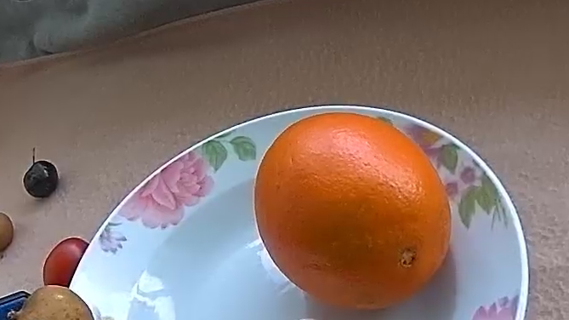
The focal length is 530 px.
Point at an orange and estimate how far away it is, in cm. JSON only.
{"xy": [351, 201], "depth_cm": 15.5}
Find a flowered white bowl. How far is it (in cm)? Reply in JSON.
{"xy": [176, 277], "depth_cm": 22.7}
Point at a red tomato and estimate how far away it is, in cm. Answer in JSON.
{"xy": [58, 266], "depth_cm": 23.8}
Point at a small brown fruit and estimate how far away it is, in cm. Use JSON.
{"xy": [58, 308], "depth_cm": 15.4}
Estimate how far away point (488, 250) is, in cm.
16.9
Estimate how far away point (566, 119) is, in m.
0.224
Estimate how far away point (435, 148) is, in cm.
20.3
